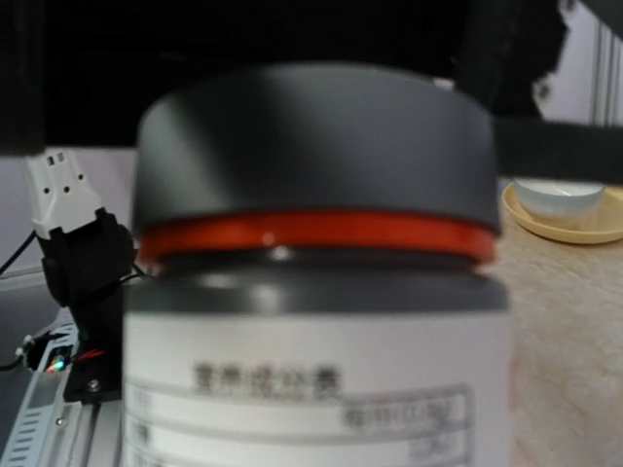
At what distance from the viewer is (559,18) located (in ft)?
0.311

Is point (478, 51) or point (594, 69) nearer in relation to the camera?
point (478, 51)

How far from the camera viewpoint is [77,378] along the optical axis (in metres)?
0.455

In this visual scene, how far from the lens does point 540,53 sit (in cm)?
9.8

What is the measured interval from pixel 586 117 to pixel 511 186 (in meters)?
0.233

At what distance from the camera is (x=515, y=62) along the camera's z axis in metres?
0.097

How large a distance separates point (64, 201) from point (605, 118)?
81.6cm

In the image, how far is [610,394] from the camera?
1.215ft

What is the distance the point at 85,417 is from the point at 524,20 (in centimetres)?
46.3

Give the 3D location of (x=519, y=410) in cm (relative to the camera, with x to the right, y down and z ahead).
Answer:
(17.5, 14.5, 37.6)

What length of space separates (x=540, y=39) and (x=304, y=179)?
72mm

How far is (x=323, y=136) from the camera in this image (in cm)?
5.8

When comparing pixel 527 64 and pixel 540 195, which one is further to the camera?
pixel 540 195

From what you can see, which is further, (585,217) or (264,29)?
(585,217)

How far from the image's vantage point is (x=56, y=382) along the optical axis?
0.467 m

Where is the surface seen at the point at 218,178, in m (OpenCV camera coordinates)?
(-0.011, -0.007, 0.061)

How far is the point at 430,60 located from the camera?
0.397ft
